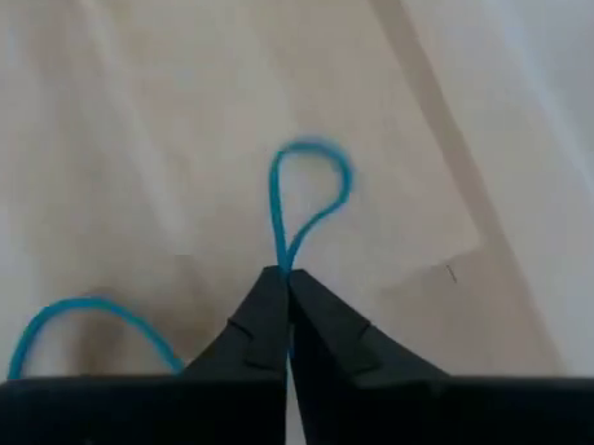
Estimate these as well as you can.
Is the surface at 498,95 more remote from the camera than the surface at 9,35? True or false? true
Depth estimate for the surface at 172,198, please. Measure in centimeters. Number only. 12.2
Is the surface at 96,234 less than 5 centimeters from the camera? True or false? false
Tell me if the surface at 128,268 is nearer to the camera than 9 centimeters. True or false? false
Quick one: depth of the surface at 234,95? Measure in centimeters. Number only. 13.2
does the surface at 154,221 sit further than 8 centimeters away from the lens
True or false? true
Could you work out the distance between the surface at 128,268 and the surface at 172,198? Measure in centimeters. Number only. 2.4
